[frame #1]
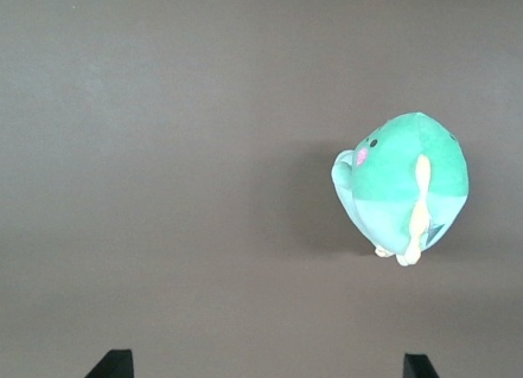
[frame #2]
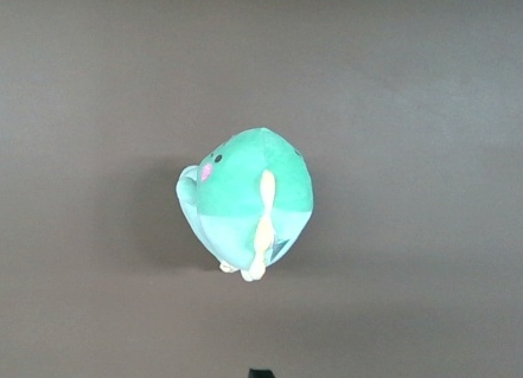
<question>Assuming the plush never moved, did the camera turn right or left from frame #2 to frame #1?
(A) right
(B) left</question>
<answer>B</answer>
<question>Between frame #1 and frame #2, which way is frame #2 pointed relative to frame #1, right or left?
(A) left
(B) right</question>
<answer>B</answer>
